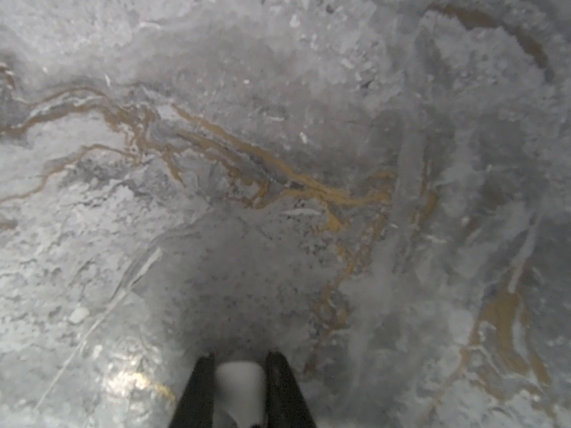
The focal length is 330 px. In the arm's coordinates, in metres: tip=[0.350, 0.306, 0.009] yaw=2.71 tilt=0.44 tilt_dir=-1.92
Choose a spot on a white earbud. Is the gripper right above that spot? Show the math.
White earbud: pixel (240, 376)
Spot straight below the gripper: (237, 375)
Error right in the picture ≈ 0.000 m
Error up in the picture ≈ 0.000 m
Picture right, in the arm's axes = (cos(yaw), sin(yaw)) = (cos(2.71), sin(2.71)) = (-0.908, 0.418)
Picture up, in the arm's axes = (-sin(yaw), cos(yaw)) = (-0.418, -0.908)
Move = error right × picture right + error up × picture up = 0.000 × (-0.908, 0.418) + 0.000 × (-0.418, -0.908) = (0.000, 0.000) m
Goal = tip + move = (0.350, 0.306) + (0.000, 0.000) = (0.350, 0.306) m
Distance to move = √(0.000² + 0.000²) = 0.000 m
Lined up (within 0.02 m)? 0.000 < 0.02, so yes
